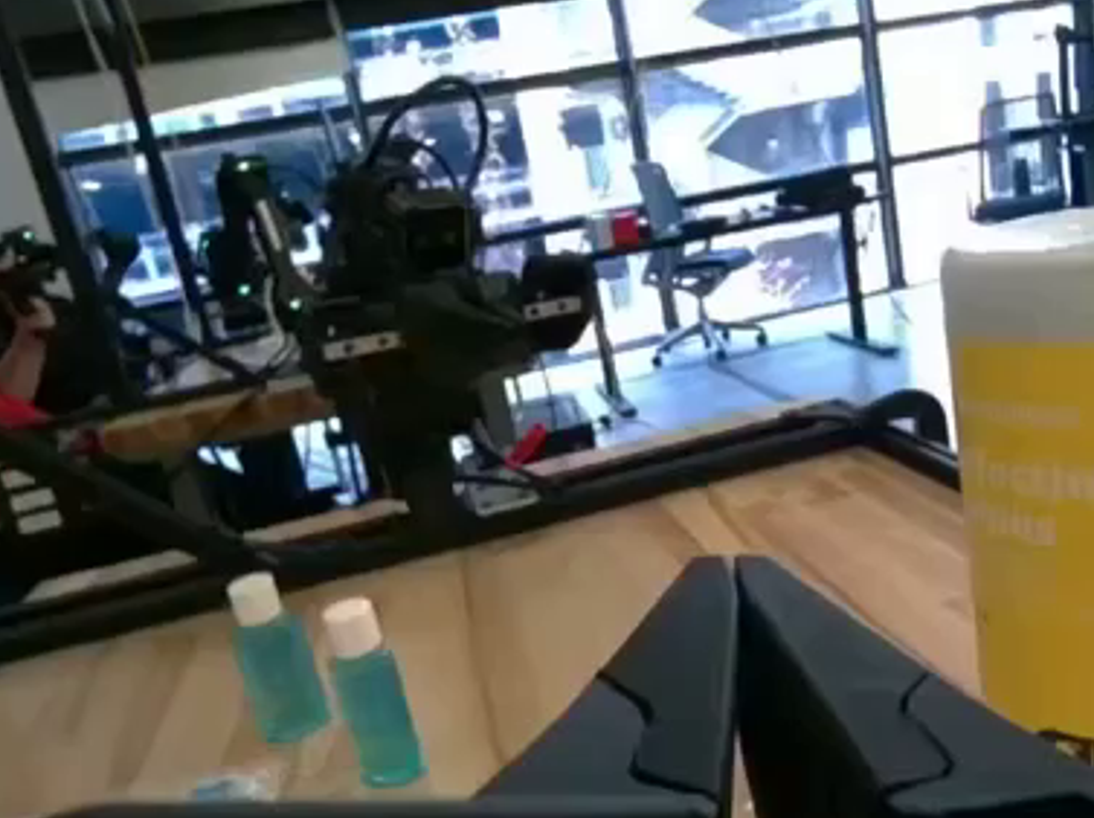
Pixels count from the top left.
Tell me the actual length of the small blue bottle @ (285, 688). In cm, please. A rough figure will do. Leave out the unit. 9
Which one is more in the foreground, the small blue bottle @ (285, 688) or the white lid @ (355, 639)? white lid
